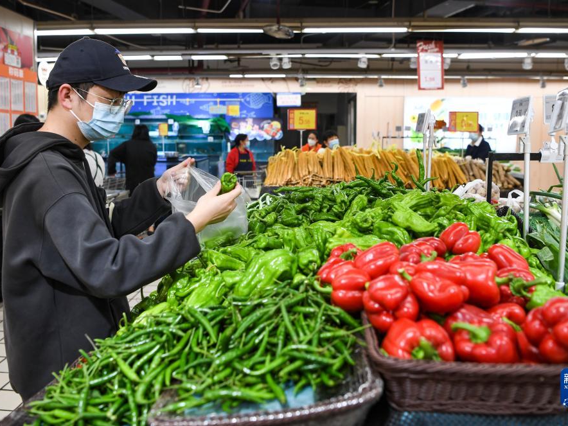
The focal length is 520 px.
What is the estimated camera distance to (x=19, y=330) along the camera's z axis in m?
1.96

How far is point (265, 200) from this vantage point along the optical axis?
395 centimetres

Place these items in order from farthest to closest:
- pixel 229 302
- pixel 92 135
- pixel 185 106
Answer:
pixel 185 106
pixel 92 135
pixel 229 302

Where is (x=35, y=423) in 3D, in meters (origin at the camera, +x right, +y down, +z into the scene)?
(-0.71, 0.61, 1.49)

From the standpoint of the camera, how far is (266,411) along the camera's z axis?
4.38 feet

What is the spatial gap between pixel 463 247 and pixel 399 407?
33.0 inches

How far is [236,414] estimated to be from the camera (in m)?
1.33

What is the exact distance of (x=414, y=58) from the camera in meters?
12.5

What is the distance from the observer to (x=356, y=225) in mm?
2625

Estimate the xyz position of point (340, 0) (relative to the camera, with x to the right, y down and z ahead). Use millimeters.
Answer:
(1530, -5700, 13844)

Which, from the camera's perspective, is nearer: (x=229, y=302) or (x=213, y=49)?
(x=229, y=302)

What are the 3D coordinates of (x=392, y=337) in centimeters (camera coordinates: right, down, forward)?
(31, 36, 149)

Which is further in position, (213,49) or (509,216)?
(213,49)

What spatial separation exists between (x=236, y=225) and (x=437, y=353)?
1600 millimetres

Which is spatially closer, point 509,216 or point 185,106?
point 509,216

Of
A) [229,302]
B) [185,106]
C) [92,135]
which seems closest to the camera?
[229,302]

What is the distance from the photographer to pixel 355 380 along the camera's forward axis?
1.41 m

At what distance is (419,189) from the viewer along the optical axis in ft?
10.6

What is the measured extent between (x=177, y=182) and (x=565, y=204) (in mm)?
1820

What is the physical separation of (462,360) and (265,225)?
173cm

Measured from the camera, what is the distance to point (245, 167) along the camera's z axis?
33.7 feet

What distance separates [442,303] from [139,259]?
1017mm

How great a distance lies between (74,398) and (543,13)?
15.7 m
